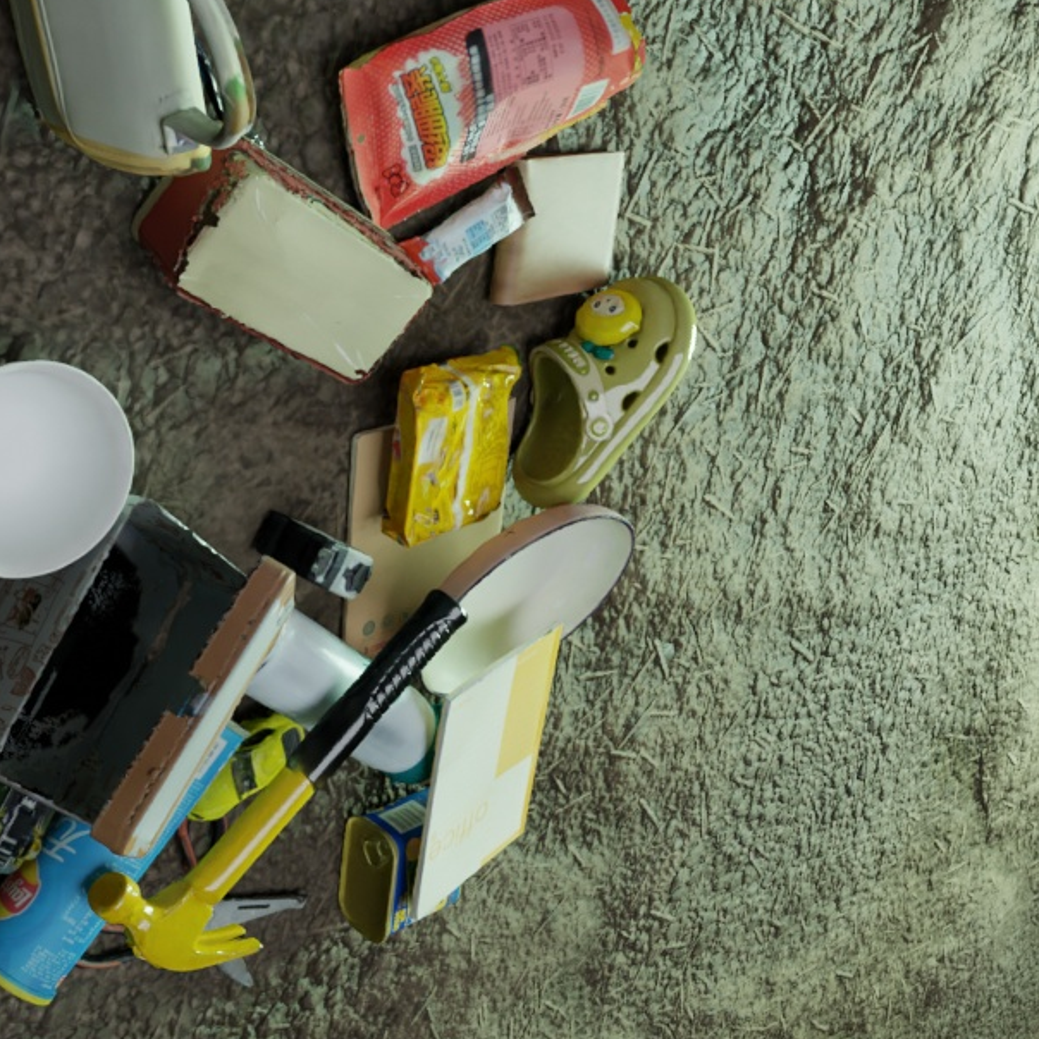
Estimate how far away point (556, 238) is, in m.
1.086
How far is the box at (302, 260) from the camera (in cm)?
90.8
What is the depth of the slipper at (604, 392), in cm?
112.8
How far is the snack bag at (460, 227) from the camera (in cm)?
102.8
